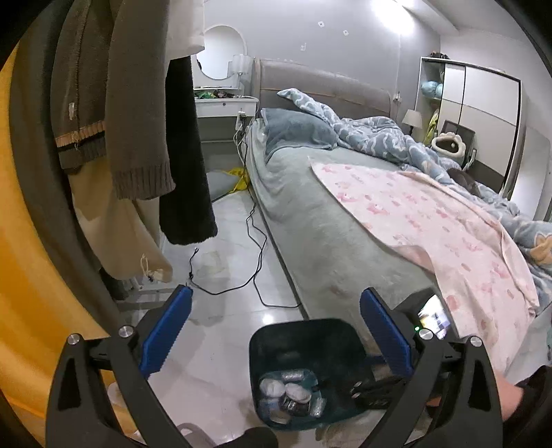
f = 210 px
**Where along the depth axis is the pink blanket at (431, 224), counting from the camera? Reply in plain English.**
17.7 inches.

**Work out how far the dark teal trash bin is from the camera's viewpoint. Reply in plain English.**
About 16.8 inches.

**Give the depth of the spot at pixel (319, 53) relative to the camera. Reply in plain English.**
The depth is 58.1 inches.

**what depth is the grey bed at (328, 224) at
Reply in plain English.**
That's 20.9 inches.

